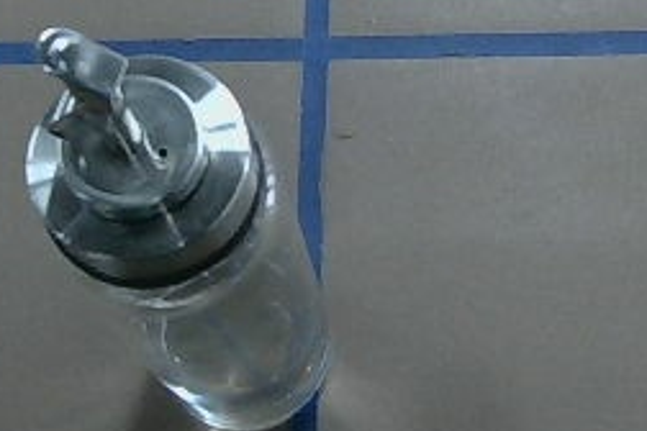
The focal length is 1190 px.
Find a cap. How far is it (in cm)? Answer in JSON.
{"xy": [139, 168], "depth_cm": 25.9}
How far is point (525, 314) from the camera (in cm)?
41.7
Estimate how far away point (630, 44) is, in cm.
45.6
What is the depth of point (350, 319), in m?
0.420
